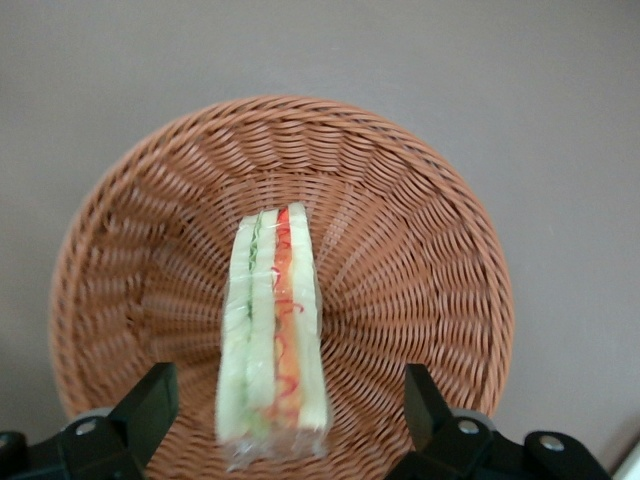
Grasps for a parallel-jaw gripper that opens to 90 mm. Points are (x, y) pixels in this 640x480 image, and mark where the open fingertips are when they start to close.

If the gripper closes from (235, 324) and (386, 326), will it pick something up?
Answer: No

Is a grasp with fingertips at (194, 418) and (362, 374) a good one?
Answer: Yes

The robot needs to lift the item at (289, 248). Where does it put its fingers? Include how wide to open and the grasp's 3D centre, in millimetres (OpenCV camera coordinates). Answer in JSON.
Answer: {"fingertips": [[192, 388], [356, 366]], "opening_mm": 84, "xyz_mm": [-24, 67, 196]}

